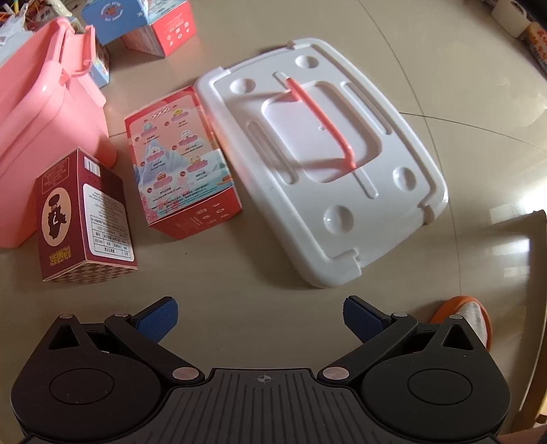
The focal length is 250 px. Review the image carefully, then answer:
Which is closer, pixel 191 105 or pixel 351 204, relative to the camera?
pixel 191 105

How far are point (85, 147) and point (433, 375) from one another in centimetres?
29.2

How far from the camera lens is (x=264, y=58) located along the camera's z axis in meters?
0.257

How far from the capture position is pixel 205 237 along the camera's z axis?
0.243 meters

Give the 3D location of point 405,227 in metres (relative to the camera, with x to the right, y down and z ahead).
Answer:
(0.143, -0.011, 0.222)

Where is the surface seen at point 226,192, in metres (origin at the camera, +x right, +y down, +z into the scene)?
(-0.025, -0.034, 0.180)

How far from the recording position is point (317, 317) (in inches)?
8.99

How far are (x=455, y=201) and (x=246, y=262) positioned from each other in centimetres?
25.6

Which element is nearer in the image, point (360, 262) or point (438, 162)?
point (360, 262)

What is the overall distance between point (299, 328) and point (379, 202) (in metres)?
0.141

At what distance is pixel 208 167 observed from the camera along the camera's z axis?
178mm

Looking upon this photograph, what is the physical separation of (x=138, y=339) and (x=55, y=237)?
163 millimetres

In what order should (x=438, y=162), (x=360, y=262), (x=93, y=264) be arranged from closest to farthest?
(x=93, y=264), (x=360, y=262), (x=438, y=162)

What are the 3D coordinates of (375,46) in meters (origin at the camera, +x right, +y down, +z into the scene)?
(0.177, -0.296, 0.279)

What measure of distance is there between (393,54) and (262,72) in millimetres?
224

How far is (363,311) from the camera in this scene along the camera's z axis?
10.7cm

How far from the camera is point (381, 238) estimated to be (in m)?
0.219

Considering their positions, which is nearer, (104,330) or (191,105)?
(104,330)

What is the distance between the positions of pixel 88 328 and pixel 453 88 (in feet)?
1.638

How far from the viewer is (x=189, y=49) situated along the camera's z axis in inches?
11.29

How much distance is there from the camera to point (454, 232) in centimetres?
23.4

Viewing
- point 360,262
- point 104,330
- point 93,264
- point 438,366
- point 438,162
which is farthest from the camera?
point 438,162

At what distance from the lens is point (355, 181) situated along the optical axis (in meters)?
0.226
